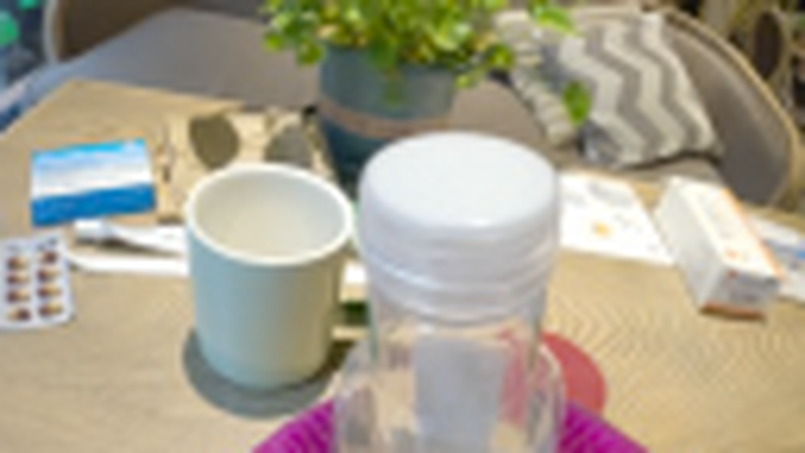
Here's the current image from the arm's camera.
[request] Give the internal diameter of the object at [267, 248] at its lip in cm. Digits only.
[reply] 7.9
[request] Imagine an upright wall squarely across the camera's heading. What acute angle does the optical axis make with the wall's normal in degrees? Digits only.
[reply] 34
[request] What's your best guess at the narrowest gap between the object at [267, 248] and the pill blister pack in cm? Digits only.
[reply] 9.1
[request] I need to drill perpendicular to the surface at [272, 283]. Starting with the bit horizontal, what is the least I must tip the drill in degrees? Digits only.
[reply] 2
